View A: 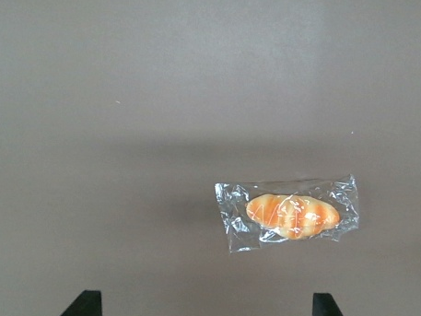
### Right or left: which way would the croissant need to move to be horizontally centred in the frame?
left

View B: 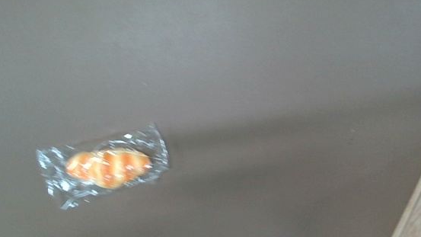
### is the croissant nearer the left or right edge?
left

